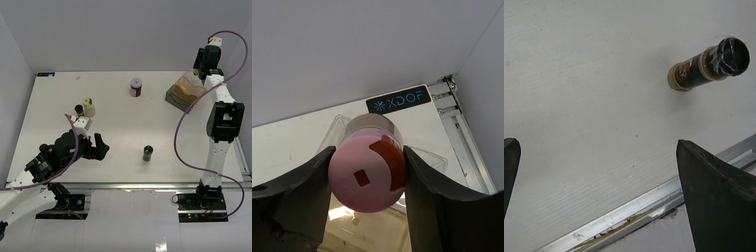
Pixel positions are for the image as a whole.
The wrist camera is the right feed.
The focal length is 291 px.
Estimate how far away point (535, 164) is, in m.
0.321
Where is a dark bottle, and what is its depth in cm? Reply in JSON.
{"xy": [708, 65], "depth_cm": 31.7}
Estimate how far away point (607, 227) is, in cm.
33.9
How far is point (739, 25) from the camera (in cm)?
44.9
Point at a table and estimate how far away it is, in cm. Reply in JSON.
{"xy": [525, 22], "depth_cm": 33.9}
